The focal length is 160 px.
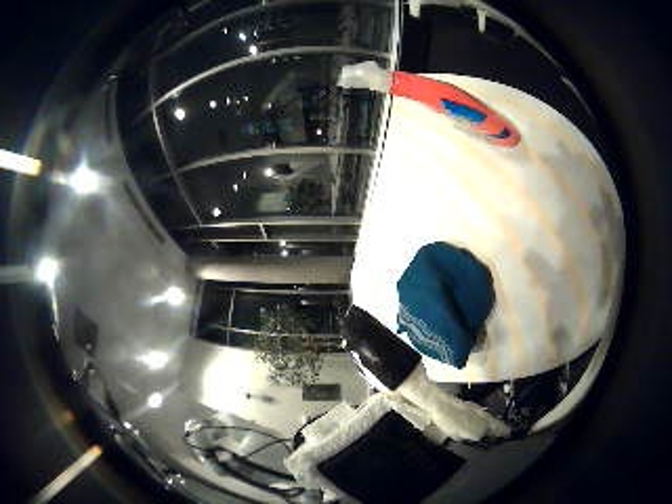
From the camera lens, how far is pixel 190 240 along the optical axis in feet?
9.404

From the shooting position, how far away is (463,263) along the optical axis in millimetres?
261

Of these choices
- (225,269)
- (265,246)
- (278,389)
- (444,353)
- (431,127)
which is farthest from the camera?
(265,246)

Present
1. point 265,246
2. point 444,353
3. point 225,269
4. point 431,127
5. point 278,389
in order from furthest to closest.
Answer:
point 265,246
point 225,269
point 278,389
point 431,127
point 444,353

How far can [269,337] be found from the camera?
2273 mm

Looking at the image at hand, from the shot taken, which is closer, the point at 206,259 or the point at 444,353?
the point at 444,353

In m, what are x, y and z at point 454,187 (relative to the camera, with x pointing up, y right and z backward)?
(0.142, 0.282, -0.302)

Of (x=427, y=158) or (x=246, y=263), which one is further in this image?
(x=246, y=263)

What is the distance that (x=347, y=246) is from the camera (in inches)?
155.82

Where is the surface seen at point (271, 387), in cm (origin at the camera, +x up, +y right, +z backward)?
(-275.0, -122.6, -236.5)

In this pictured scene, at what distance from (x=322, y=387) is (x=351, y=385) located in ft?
1.912

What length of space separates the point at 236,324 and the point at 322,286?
2.482 m

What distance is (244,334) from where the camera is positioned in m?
3.328

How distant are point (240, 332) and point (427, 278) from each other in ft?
14.683

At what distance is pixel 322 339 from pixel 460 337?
148.00 inches

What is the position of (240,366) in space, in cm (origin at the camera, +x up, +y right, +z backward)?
(-249.2, -197.3, -254.6)

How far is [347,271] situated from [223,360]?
341.9 cm

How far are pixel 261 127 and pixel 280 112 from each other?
53.8cm

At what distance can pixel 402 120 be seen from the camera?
19.81 inches

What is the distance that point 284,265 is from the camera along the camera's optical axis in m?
3.112

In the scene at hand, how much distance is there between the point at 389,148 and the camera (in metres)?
0.677

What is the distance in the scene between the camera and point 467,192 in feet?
0.864

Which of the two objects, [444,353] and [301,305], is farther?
[301,305]
